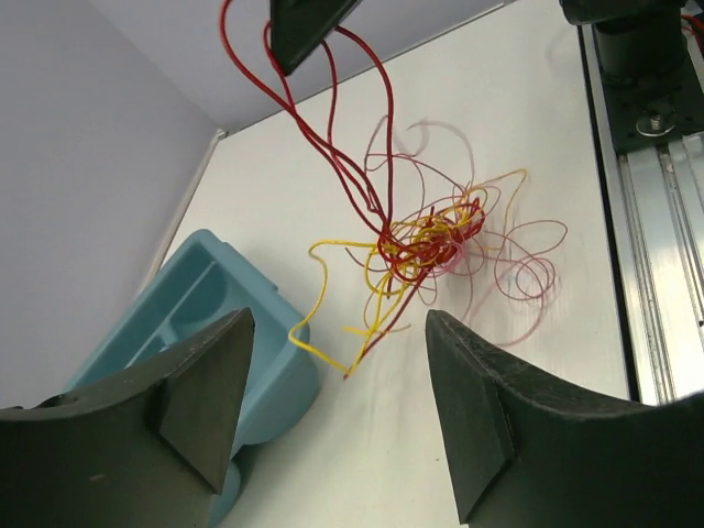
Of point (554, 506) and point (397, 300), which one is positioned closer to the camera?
point (554, 506)

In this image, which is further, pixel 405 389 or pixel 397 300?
pixel 397 300

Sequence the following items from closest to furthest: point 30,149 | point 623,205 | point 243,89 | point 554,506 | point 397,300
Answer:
point 554,506 < point 623,205 < point 397,300 < point 30,149 < point 243,89

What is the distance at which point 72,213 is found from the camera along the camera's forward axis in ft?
2.296

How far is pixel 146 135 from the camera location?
0.833 meters

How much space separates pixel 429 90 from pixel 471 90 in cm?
6.7

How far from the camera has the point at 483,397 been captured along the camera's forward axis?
0.277 ft

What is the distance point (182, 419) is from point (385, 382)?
317 mm

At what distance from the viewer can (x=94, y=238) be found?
726 mm

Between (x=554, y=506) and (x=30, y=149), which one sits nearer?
(x=554, y=506)

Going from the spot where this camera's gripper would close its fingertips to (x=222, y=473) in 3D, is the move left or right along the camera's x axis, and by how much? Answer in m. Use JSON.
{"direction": "left", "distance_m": 0.030}

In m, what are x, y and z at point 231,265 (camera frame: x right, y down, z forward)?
(-0.131, -0.005, 0.454)

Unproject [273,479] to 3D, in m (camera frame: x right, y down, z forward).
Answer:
(-0.077, 0.197, 0.404)

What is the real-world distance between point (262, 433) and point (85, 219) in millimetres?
547

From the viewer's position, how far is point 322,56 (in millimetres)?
773

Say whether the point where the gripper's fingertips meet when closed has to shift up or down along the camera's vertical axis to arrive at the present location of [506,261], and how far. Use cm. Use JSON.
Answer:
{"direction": "up", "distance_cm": 2.4}

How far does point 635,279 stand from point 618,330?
0.043m

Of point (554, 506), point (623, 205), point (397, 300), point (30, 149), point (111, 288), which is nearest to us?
point (554, 506)

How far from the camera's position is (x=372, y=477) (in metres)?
0.353

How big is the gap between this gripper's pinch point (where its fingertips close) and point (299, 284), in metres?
0.381

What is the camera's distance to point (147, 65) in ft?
2.787

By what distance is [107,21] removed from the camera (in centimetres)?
78.8

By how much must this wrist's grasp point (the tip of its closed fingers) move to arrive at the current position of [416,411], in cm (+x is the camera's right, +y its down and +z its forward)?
(5.7, 10.3, 21.2)

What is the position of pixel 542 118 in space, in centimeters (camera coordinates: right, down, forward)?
(19.6, -15.9, 44.7)

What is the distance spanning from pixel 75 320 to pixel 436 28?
2.472ft

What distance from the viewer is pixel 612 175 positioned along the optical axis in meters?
0.371

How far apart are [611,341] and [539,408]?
290 mm
